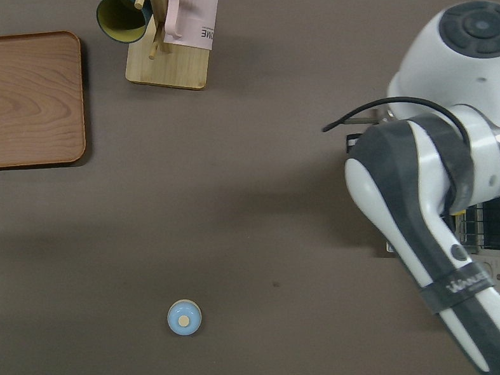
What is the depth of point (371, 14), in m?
0.884
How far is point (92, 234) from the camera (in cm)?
84.4
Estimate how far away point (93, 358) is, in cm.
82.0
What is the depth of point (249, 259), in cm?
84.2
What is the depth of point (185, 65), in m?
0.866
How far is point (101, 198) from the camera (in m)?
0.849
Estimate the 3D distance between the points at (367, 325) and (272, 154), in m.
0.376
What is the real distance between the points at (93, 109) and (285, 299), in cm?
53.2
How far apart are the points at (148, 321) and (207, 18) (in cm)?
55.3
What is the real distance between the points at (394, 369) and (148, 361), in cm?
46.2
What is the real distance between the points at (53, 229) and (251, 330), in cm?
42.9
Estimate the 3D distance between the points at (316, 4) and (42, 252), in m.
0.737
